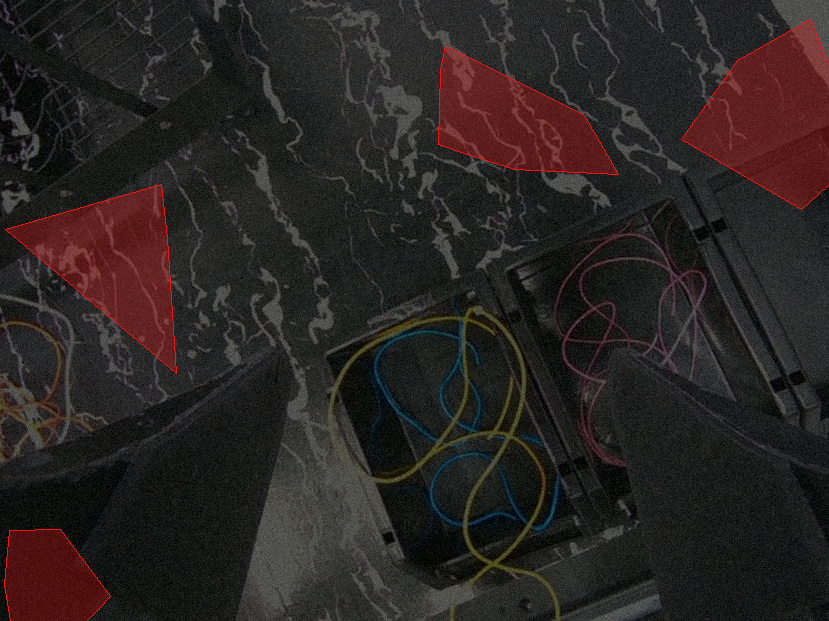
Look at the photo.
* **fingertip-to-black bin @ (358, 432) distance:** 8.1in
